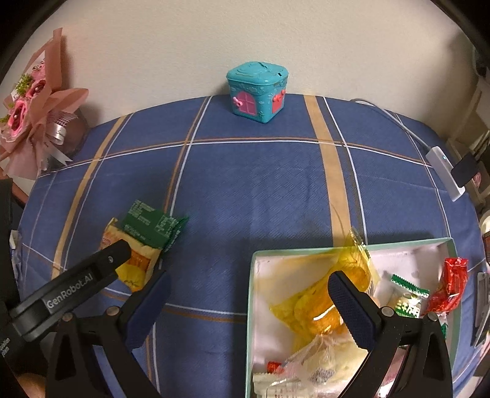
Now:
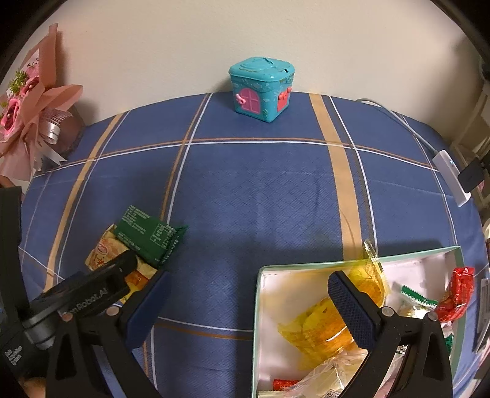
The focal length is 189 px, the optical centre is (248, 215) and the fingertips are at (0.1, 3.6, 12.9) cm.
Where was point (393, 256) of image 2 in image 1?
[382, 244]
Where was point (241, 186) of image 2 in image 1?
[238, 181]
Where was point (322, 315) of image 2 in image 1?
[311, 296]
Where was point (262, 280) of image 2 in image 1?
[256, 266]
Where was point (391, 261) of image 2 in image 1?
[380, 250]
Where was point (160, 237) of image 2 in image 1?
[164, 227]
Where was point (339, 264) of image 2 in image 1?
[328, 250]
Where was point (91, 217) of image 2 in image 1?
[96, 212]
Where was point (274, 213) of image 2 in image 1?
[268, 205]
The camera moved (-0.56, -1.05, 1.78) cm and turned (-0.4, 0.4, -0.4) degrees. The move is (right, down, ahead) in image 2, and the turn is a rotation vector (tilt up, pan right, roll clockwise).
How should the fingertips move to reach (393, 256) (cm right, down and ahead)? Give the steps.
In image 1: (382, 244)
Lens distortion: too large to triangulate
Depth ≈ 14.3 cm
Right of the camera ≈ 14.5 cm
Down from the camera ≈ 4.1 cm
From the fingertips = (right, down, depth) - fingertips = (14.5, 4.1, 14.3) - (0.1, 3.6, 12.9) = (14.4, 0.5, 1.4) cm
Would closing now pinch that exact spot? no
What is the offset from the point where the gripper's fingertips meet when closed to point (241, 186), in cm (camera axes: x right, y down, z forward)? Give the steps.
In image 1: (238, 181)
Lens distortion: small
Without the rotation = (238, 181) rotated by (0.4, -0.4, 0.4) degrees = (237, 180)
Disparity in y = 180 - 186 = -6 px, too small to triangulate
Depth ≈ 20.9 cm
Right of the camera = (x - centre x) * depth / focal length = (241 - 248) * 20.9 / 189 = -0.8 cm
Down from the camera = (y - centre y) * depth / focal length = (186 - 215) * 20.9 / 189 = -3.2 cm
From the fingertips = (right, down, depth) - fingertips = (-0.8, -3.2, 20.9) - (0.1, 3.6, 12.9) = (-0.9, -6.8, 8.0) cm
Would closing now pinch that exact spot? no
